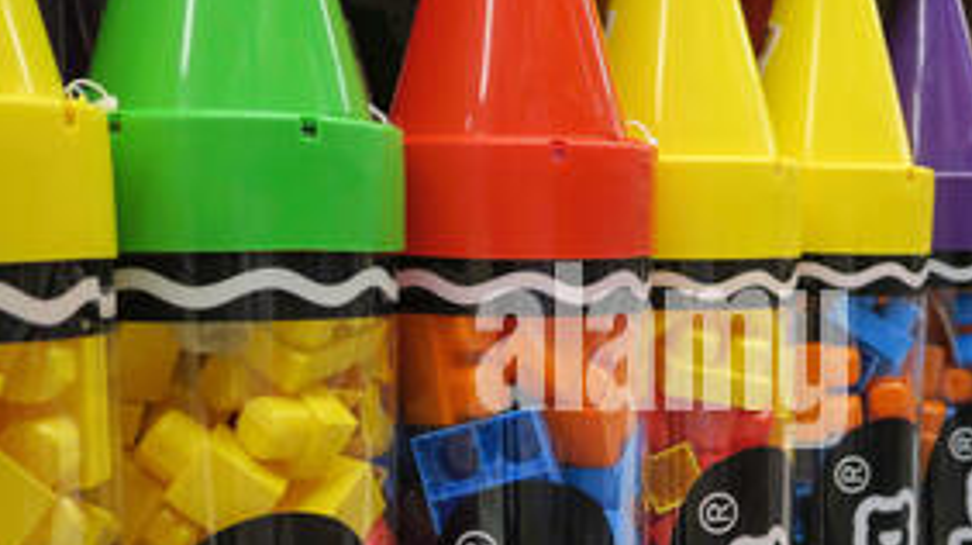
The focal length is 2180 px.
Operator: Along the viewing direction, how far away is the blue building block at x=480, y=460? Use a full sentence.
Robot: The blue building block at x=480, y=460 lies at roughly 105.6 centimetres from the camera.
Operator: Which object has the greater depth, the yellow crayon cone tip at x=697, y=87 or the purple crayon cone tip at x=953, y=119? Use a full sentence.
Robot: Of the yellow crayon cone tip at x=697, y=87 and the purple crayon cone tip at x=953, y=119, the one farther from the camera is the purple crayon cone tip.
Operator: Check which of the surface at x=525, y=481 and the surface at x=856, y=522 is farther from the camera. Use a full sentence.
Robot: Between the surface at x=856, y=522 and the surface at x=525, y=481, the one that lies farther from the camera is the surface at x=856, y=522.
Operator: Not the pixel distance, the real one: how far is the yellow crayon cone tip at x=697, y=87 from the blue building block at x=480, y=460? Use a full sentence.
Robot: The direct distance between the yellow crayon cone tip at x=697, y=87 and the blue building block at x=480, y=460 works out to 23.9 centimetres.
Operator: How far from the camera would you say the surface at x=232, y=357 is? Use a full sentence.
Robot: The camera is separated from the surface at x=232, y=357 by 96.9 centimetres.
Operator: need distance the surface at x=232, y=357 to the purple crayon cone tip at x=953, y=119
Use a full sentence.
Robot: Going straight from the surface at x=232, y=357 to the purple crayon cone tip at x=953, y=119 covers 55.1 centimetres.
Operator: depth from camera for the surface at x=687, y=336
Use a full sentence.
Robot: The scene depth at the surface at x=687, y=336 is 114.6 centimetres.
